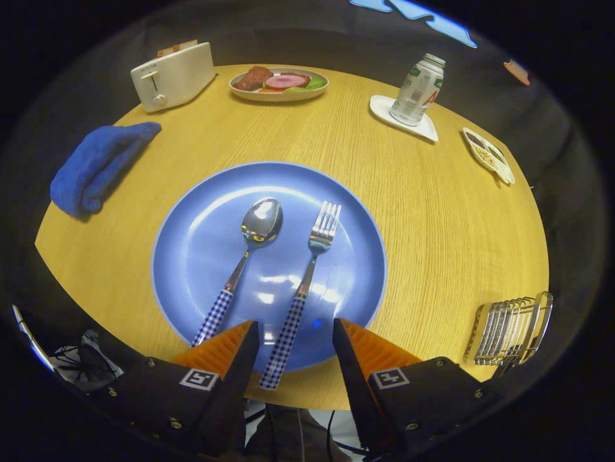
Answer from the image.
farther from camera: the fork at (303, 285) than the tabletop at (428, 212)?
nope
farther from camera: the point at (174, 310) than the blue plate at (186, 256)?
nope
farther from camera: the point at (416, 153) than the point at (125, 283)?
yep
farther from camera: the point at (353, 149) than the point at (132, 248)?
yep
Less than 10 cm between the lens and the spoon at (246, 256)?
nope
Depth reading at the point at (330, 289)?
17.5 cm.
